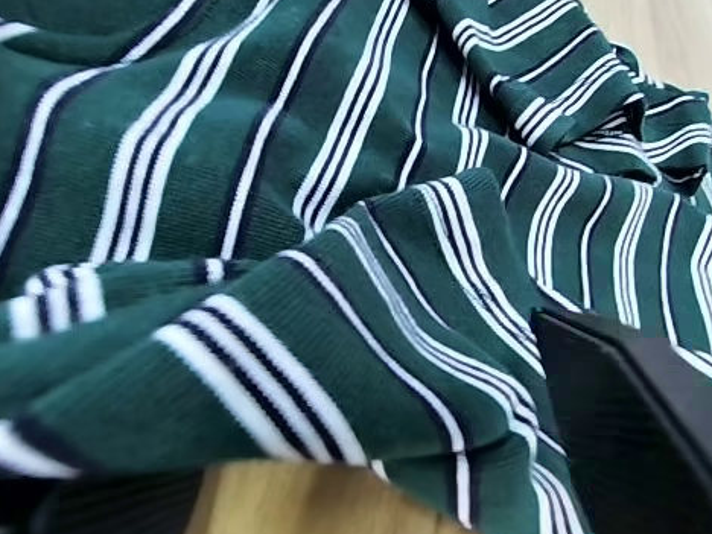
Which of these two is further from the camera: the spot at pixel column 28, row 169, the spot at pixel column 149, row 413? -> spot at pixel column 28, row 169
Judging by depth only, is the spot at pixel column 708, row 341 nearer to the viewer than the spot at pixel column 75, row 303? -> no
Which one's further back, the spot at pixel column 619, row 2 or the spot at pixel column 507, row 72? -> spot at pixel column 619, row 2
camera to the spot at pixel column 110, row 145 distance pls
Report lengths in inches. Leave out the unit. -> 4.1
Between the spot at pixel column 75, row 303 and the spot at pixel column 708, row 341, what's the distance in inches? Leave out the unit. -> 8.0
